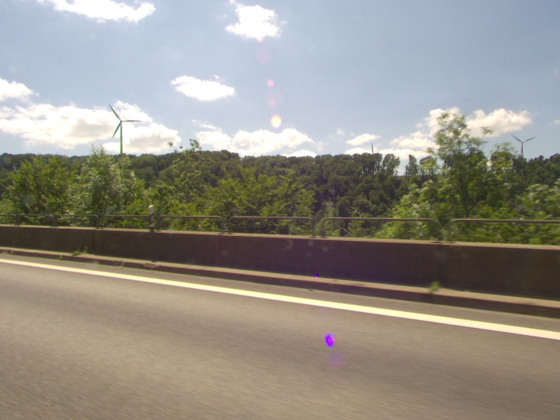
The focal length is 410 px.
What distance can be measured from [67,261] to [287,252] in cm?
684

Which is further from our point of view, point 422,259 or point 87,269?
point 87,269

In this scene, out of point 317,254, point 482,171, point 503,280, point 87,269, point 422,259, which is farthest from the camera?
point 482,171

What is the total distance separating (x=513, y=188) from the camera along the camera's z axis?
1784 centimetres

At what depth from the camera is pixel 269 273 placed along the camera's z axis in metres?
8.60

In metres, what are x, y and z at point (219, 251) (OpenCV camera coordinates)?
(-1.40, 0.92, 9.65)

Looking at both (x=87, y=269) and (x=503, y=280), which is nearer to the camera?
(x=503, y=280)

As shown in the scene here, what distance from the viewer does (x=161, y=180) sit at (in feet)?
89.3

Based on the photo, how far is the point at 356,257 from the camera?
25.1 ft

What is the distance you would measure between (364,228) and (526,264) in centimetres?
949

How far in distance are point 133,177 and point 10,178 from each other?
10.1 m

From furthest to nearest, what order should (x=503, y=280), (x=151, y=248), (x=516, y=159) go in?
(x=516, y=159), (x=151, y=248), (x=503, y=280)

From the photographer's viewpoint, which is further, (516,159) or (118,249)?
(516,159)

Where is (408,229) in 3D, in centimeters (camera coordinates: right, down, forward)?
(492, 72, 1539)

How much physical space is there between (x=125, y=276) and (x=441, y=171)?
583 inches

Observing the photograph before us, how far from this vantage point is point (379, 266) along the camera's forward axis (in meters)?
7.40

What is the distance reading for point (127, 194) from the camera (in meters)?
22.2

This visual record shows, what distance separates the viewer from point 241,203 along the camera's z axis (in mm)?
19735

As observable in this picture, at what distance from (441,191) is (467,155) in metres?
2.06

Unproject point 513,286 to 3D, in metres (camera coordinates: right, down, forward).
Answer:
(3.61, 1.12, 6.16)

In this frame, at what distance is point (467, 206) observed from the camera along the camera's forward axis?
18.6 meters

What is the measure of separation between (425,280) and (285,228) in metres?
8.76

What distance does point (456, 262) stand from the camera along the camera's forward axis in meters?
6.65
